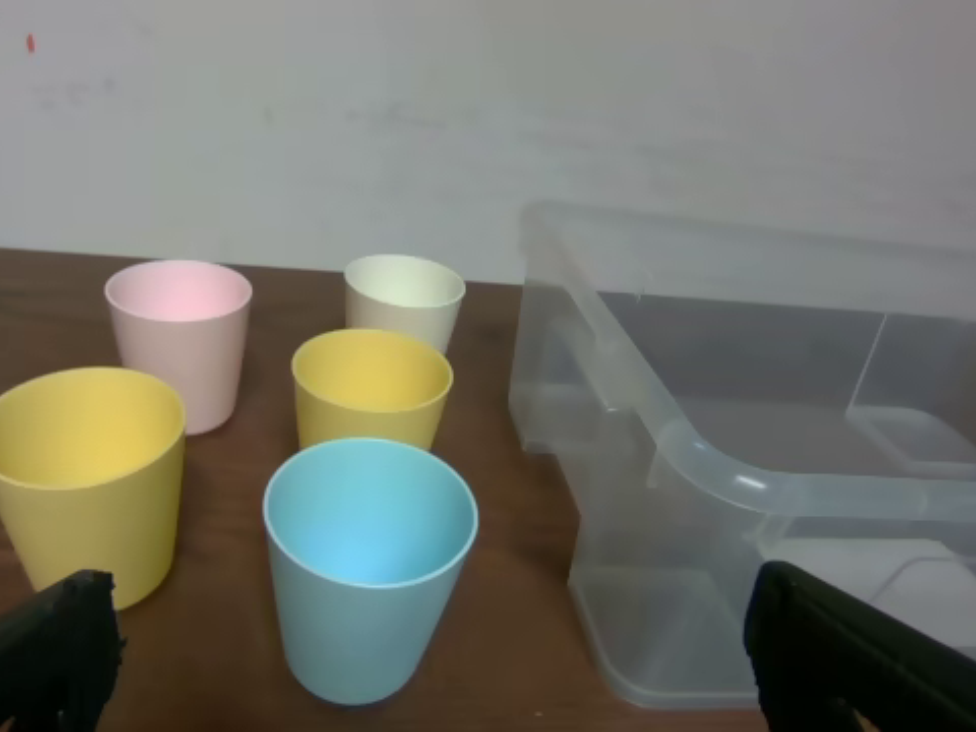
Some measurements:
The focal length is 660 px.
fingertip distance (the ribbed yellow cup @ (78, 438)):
24.6 cm
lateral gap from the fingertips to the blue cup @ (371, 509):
left 2.0 cm
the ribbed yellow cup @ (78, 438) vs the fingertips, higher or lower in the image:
higher
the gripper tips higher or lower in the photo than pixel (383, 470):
lower
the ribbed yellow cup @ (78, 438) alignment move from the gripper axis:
left 15.1 cm; down 8.4 cm
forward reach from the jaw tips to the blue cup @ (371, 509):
15.2 cm
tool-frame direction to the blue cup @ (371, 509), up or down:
down
